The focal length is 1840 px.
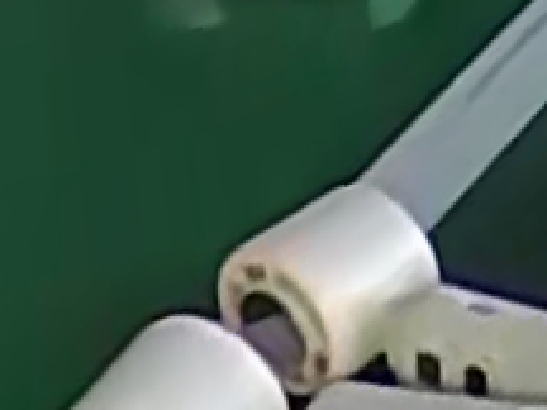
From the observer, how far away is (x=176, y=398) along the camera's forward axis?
560 millimetres

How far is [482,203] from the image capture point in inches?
28.39

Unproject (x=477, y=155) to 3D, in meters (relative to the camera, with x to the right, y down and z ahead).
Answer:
(0.082, -0.020, 0.740)

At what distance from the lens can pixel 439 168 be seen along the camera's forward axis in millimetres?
730

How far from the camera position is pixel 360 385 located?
0.591 meters

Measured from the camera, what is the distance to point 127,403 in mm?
552

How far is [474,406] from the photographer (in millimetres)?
572

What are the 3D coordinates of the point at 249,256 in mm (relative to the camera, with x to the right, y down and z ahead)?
(-8, 17, 603)

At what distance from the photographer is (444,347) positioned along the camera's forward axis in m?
0.587

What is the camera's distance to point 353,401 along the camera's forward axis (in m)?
0.583

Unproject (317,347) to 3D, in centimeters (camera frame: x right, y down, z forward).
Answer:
(1.4, 4.6, 59.7)

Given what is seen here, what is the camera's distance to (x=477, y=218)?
714 millimetres
